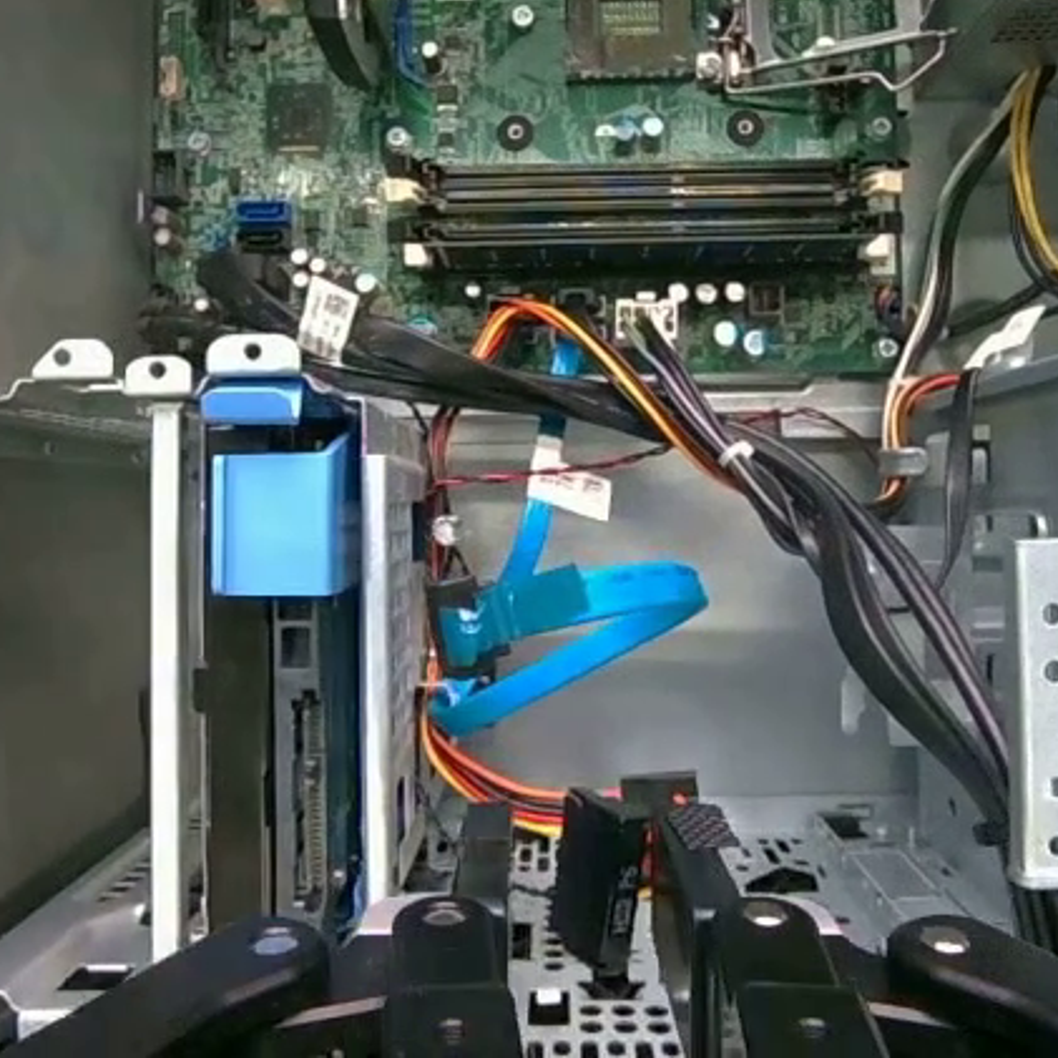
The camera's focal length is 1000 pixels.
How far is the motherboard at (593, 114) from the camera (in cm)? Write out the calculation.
Physical size ≈ 24.2 cm
Edges: (159, 114), (898, 114)
Size in the image = 898 - 159 = 739 px
Distance = focal length * physical size / size in the image = 1000 * 24.2 / 739 = 32.7 cm
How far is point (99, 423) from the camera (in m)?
0.262
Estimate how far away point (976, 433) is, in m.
0.261
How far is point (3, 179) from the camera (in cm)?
22.4
